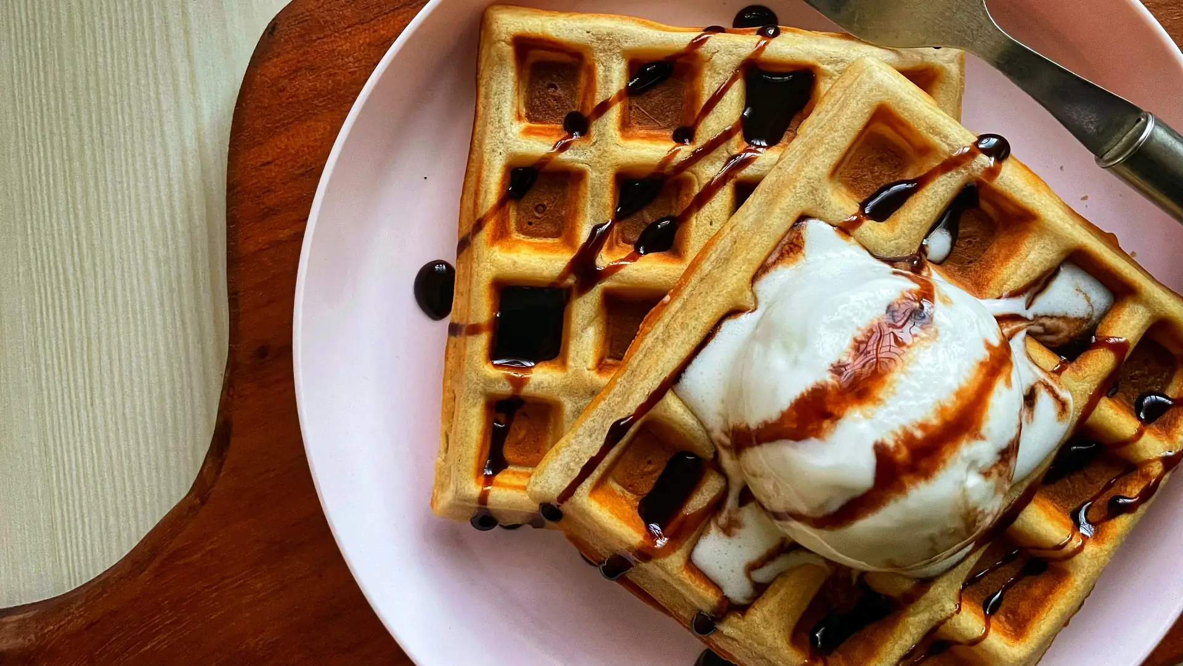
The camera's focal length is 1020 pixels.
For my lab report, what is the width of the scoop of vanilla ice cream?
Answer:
64 mm
